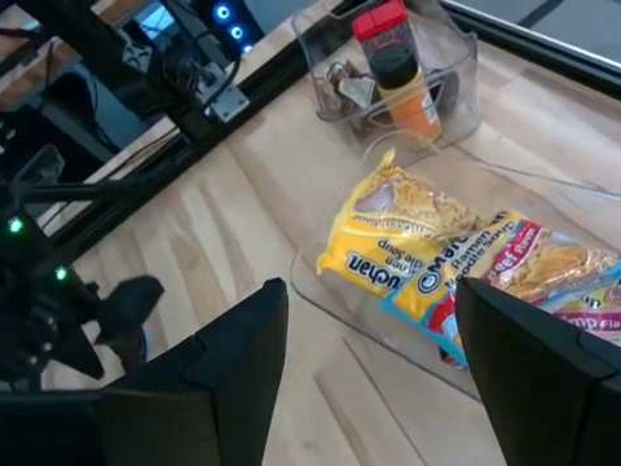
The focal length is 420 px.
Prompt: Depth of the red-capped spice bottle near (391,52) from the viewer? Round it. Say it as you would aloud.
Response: forty-one centimetres

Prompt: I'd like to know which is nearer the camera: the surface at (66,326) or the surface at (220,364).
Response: the surface at (220,364)

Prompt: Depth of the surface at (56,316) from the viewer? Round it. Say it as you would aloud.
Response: forty centimetres

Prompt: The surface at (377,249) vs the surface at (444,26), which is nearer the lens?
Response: the surface at (377,249)

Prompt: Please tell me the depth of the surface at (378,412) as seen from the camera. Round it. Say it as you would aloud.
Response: thirty-five centimetres

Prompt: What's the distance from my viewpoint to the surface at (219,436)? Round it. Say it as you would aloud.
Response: seven centimetres

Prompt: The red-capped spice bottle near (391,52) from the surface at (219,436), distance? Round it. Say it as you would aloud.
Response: forty-two centimetres

